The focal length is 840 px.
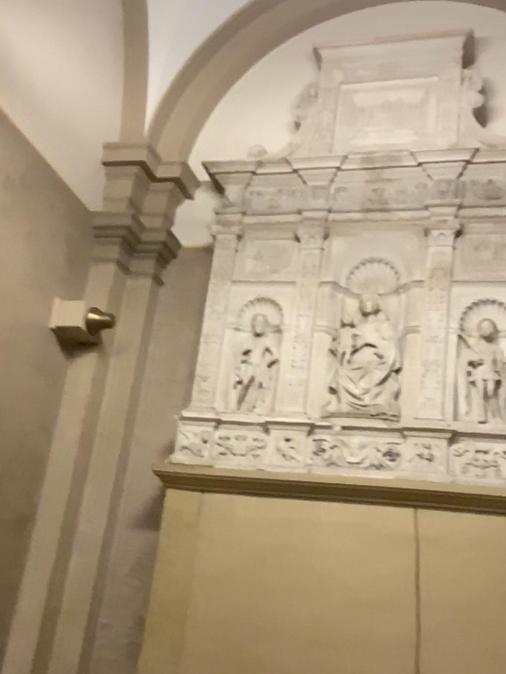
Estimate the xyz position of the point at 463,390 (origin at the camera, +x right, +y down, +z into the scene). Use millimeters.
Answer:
(1165, 298, 4661)

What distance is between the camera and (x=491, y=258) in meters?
4.95

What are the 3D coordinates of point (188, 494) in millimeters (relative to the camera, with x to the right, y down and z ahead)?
(-368, 895, 4774)

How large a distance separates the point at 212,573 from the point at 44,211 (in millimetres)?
2270

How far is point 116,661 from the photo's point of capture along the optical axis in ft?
15.4

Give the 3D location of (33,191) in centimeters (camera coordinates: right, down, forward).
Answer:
(-124, -82, 478)

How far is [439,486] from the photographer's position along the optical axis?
4366 mm

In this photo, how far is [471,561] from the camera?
425 centimetres

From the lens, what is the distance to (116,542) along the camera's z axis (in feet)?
16.2

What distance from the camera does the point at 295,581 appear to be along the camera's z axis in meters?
4.44

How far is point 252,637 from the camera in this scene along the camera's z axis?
440 centimetres

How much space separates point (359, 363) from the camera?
4880 mm

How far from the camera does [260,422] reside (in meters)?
4.88
